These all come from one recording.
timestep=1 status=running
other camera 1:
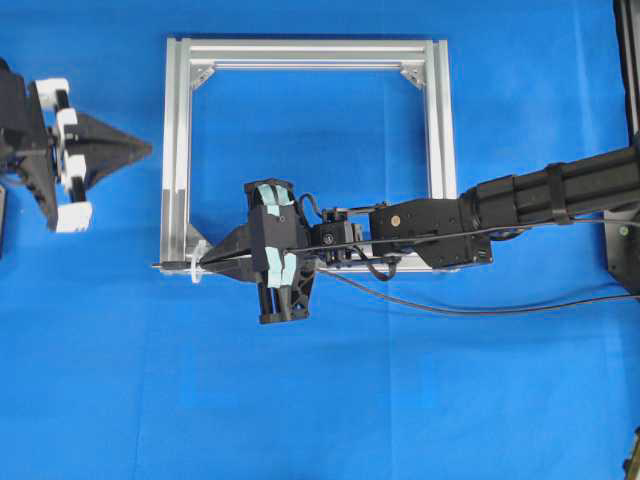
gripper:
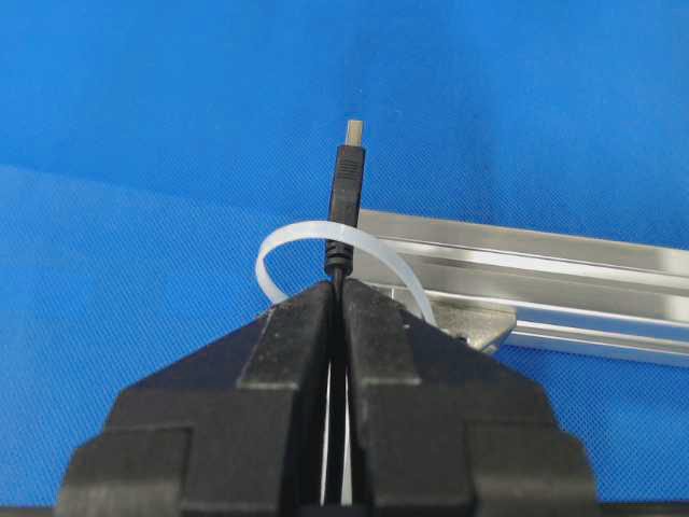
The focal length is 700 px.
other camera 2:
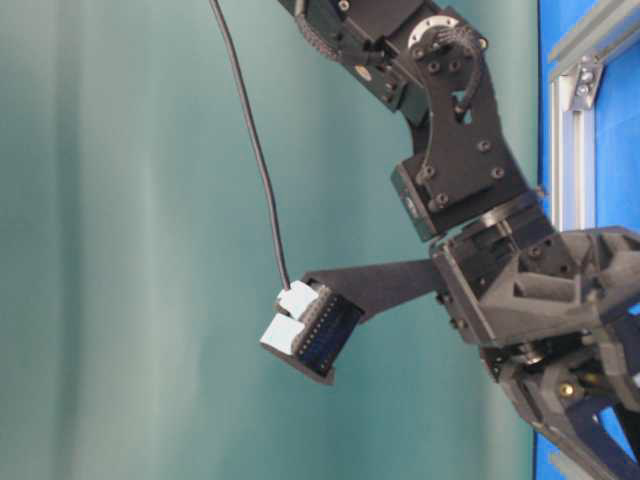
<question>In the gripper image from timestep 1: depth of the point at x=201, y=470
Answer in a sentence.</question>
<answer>I'd say 7.0 cm.</answer>
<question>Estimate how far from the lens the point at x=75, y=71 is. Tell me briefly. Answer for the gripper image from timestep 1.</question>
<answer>Close to 28.7 cm.</answer>
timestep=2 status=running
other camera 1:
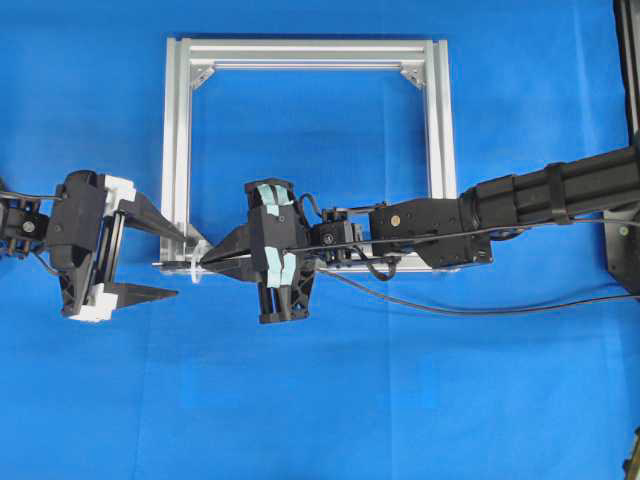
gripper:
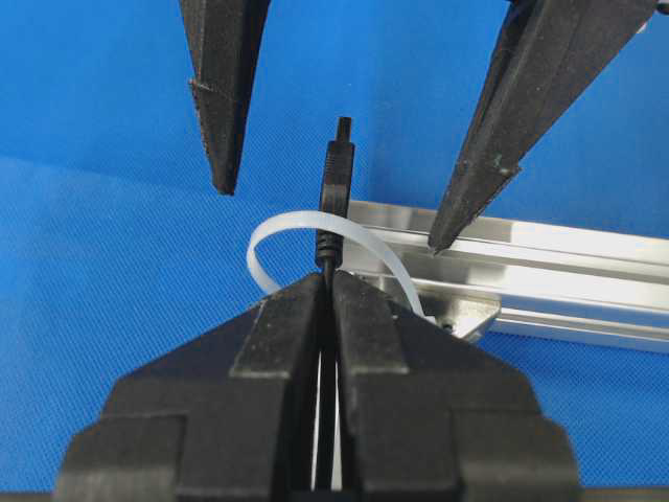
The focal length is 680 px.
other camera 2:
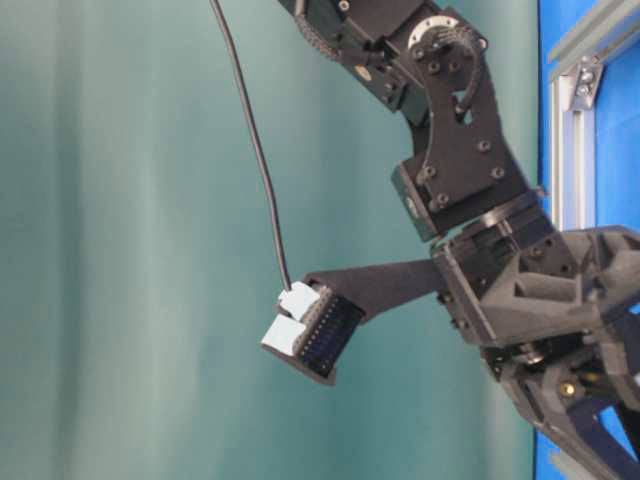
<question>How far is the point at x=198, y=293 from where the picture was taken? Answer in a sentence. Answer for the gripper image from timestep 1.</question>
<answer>The depth is 23.3 cm.</answer>
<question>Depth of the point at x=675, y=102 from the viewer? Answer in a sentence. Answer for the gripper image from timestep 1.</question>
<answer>I'd say 27.8 cm.</answer>
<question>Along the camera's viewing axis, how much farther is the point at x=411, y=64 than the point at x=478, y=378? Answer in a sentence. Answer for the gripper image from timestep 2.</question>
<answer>Depth difference is 20.1 cm.</answer>
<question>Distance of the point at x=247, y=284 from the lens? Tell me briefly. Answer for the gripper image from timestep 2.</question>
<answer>Roughly 23.1 cm.</answer>
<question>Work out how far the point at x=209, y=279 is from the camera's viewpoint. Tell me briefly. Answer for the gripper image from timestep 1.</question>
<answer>23.5 cm, roughly.</answer>
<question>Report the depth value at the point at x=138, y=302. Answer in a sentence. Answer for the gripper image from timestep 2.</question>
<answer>I'd estimate 22.8 cm.</answer>
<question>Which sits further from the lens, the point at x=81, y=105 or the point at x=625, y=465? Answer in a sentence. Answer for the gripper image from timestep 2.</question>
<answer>That's the point at x=81, y=105.</answer>
